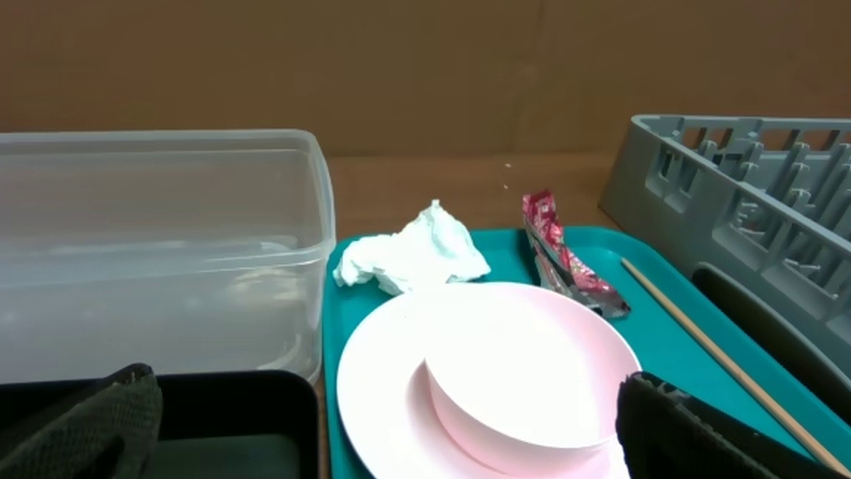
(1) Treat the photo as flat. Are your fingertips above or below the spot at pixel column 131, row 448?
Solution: above
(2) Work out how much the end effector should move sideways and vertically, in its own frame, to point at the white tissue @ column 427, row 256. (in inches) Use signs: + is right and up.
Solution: 1.1, -5.0
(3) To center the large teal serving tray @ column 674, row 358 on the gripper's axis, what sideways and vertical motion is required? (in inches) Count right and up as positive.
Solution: 7.9, -6.5
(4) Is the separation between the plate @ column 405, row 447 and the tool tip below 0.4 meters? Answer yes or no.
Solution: yes
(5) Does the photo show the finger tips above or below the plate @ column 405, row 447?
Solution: above
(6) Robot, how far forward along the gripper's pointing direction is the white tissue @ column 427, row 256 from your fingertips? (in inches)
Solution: 10.7
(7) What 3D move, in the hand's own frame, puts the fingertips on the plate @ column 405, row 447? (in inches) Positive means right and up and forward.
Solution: 0.3, -5.9, 4.2
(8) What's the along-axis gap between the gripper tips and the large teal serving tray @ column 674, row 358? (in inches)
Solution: 7.5
